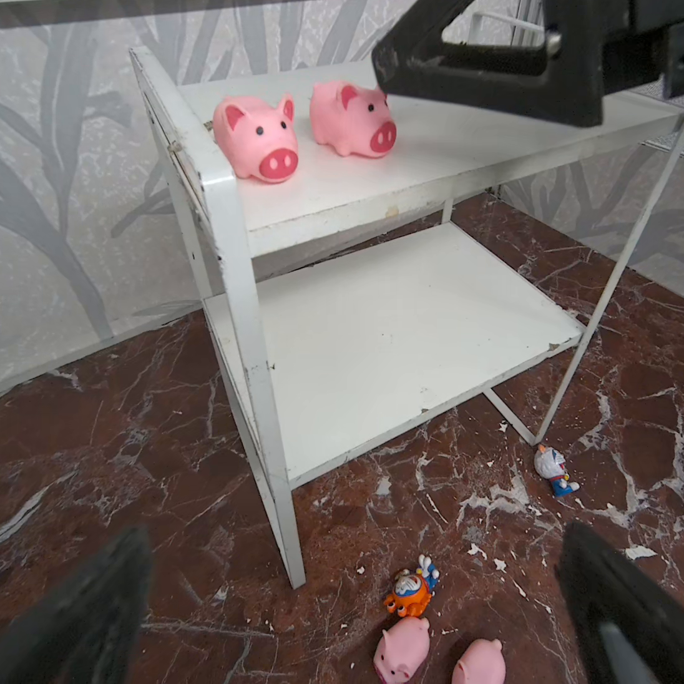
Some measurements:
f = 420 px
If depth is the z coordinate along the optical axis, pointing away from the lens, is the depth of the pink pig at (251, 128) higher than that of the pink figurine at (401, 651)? No.
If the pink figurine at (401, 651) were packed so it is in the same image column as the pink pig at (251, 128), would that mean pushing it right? No.
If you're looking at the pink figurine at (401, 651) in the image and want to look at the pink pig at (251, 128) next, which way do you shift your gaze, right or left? Left.
